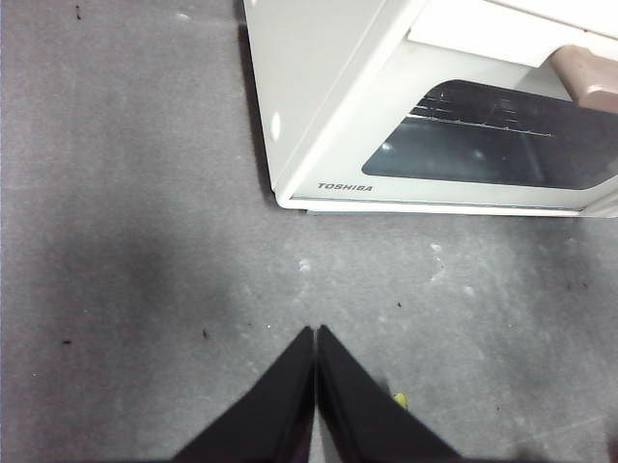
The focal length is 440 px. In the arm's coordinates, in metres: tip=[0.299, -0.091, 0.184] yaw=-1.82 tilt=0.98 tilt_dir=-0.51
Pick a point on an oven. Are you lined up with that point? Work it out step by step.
Oven: pixel (328, 107)
Going straight down, the gripper lands at: (218, 428)
Error right in the picture ~ 0.016 m
Error up in the picture ~ 0.132 m
Picture right, in the arm's axes = (cos(yaw), sin(yaw)) = (cos(-1.82), sin(-1.82)) = (-0.247, -0.969)
Picture up, in the arm's axes = (-sin(yaw), cos(yaw)) = (0.969, -0.247)
Move = error right * picture right + error up * picture up = 0.016 * (-0.247, -0.969) + 0.132 * (0.969, -0.247) = (0.124, -0.048) m
Target = tip + move = (0.299, -0.091) + (0.124, -0.048) = (0.423, -0.139) m
Length of the move = sqrt(0.124**2 + (-0.048)**2) = 0.133 m
Lined up (within 0.02 m)? 0.133 >= 0.02, so no
